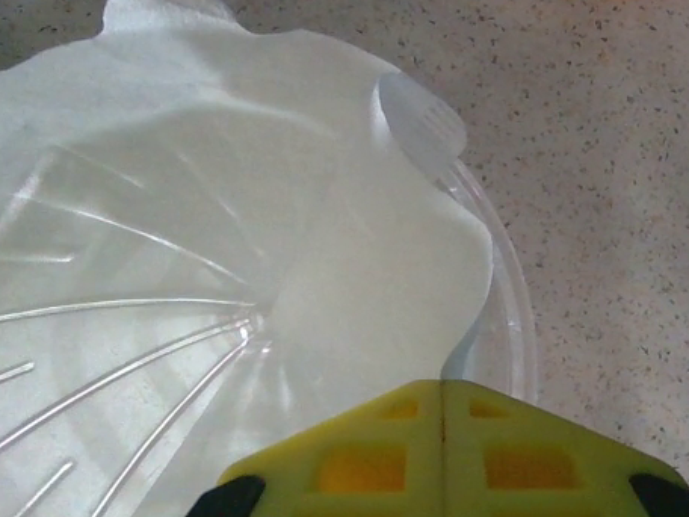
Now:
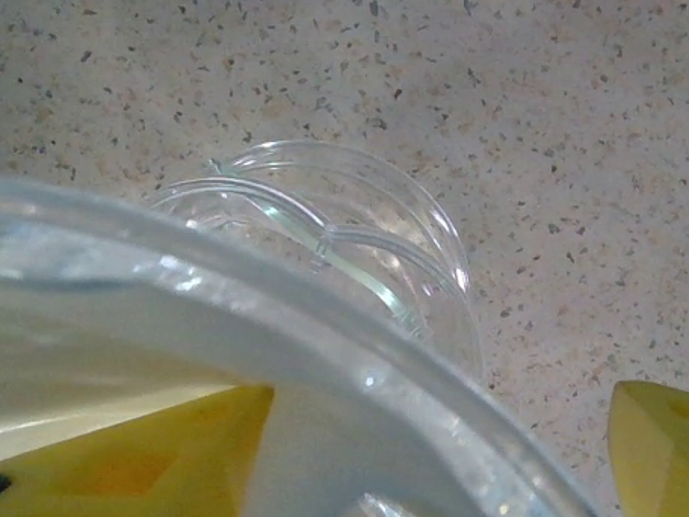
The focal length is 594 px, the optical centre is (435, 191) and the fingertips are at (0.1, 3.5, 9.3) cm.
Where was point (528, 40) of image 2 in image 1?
[460, 85]
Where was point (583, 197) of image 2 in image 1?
[507, 199]
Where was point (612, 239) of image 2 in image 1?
[530, 231]
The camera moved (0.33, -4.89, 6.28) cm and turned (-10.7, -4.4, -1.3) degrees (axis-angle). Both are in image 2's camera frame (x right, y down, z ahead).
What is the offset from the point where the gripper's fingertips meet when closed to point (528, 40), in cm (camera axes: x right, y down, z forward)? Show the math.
In image 1: (460, 85)
Lens distortion: small
Corrected for the turn = (460, 85) rotated by (10.7, 4.4, 1.3) degrees = (513, -35)
Parallax in y = -35 − 40 = -75 px
Pixels from centre = -35 − 191 = -226 px
Depth = (focal length × move down − pixels from centre × move ahead) / parallax = (594 × (-4.89) − (-226) × 6.28) / (-75) = (-2904.66 − (-1419.28)) / (-75) = -1485.38 / (-75) = 19.8 cm
Right of the camera = (x − centre x) × depth / focal length = (528 − 435) × 19.8 / 594 = 3.1 cm
Down from the camera = (y − centre y) × depth / focal length = (40 − 191) × 19.8 / 594 = -5.0 cm
Offset = (right, down, depth) − fingertips = (3.1, -5.0, 19.8) − (0.1, 3.5, 9.3) = (3.0, -8.5, 10.5) cm
Is that point where the fingertips would close? no
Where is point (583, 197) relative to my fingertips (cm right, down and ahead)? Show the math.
In image 1: (507, 199)
Lens distortion: small
Corrected for the turn = (507, 199) rotated by (10.7, 4.4, 1.3) degrees = (556, 89)
Parallax in y = 89 − 197 = -108 px
Pixels from centre = 89 − 191 = -102 px
Depth = (focal length × move down − pixels from centre × move ahead) / parallax = (594 × (-4.89) − (-102) × 6.28) / (-108) = (-2904.66 − (-640.56)) / (-108) = -2264.1 / (-108) = 21.0 cm
Right of the camera = (x − centre x) × depth / focal length = (583 − 435) × 21.0 / 594 = 5.2 cm
Down from the camera = (y − centre y) × depth / focal length = (197 − 191) × 21.0 / 594 = 0.2 cm
Offset = (right, down, depth) − fingertips = (5.2, 0.2, 21.0) − (0.1, 3.5, 9.3) = (5.1, -3.3, 11.7) cm
Is that point where the fingertips would close? no
